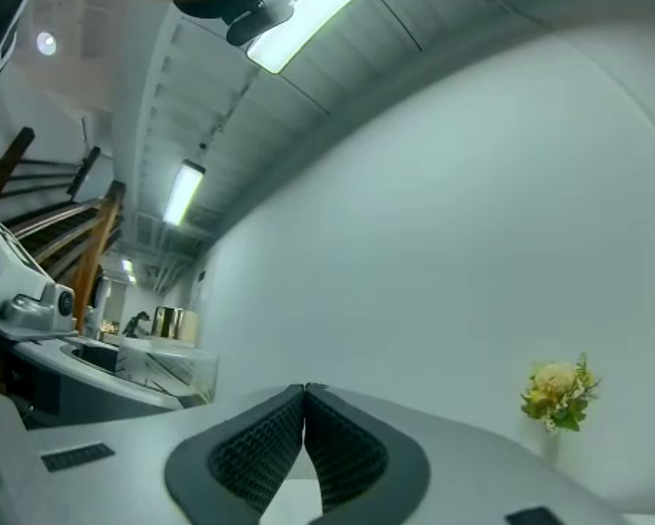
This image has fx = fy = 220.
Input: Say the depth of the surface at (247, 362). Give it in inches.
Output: 44.3 inches from the camera.
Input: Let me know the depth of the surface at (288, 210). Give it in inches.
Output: The depth is 51.1 inches.
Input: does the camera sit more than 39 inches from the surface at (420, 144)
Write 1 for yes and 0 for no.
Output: 0
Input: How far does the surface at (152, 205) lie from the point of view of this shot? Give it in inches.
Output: The camera is 90.3 inches from the surface at (152, 205).
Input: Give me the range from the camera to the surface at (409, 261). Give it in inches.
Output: Maybe 25.6 inches.
